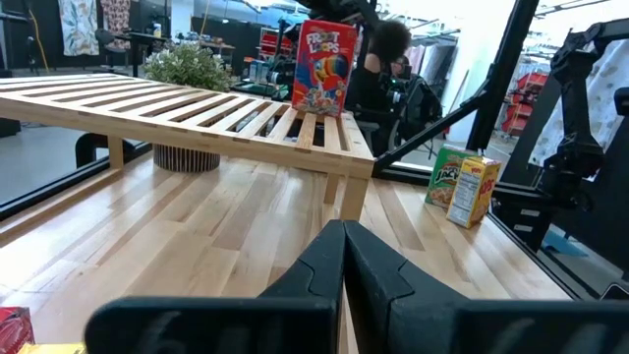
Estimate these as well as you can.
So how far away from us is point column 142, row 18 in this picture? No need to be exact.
349 centimetres
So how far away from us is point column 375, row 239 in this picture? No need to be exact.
9 centimetres
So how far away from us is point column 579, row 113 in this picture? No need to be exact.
75 centimetres
